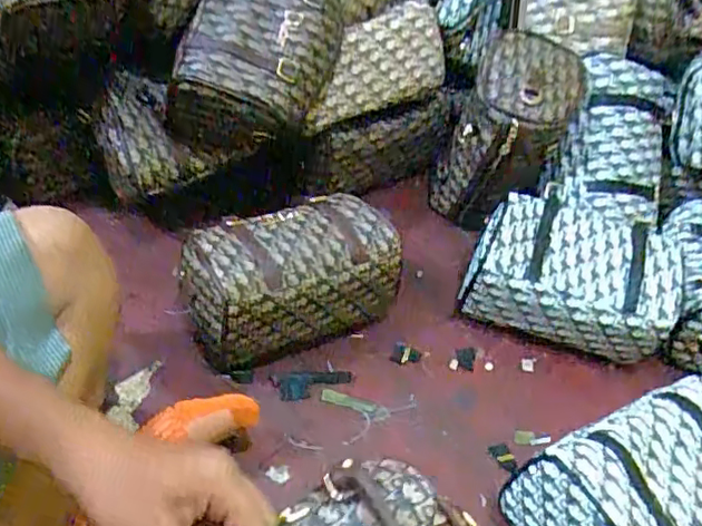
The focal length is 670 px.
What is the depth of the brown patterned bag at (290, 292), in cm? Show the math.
Edges: (185, 309), (401, 245)
True span ~ 25.1 cm
Span in the image = sqrt((401 - 185)**2 + (309 - 245)**2) = 225 px
Distance from the camera = focal length * true span / span in the image = 670 * 25.1 / 225 = 74.7 cm
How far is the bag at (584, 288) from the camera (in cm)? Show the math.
Edges: (476, 245), (682, 306)
True span ~ 25.4 cm
Span in the image = sqrt((682 - 476)**2 + (306 - 245)**2) = 215 px
Distance from the camera = focal length * true span / span in the image = 670 * 25.4 / 215 = 79.2 cm
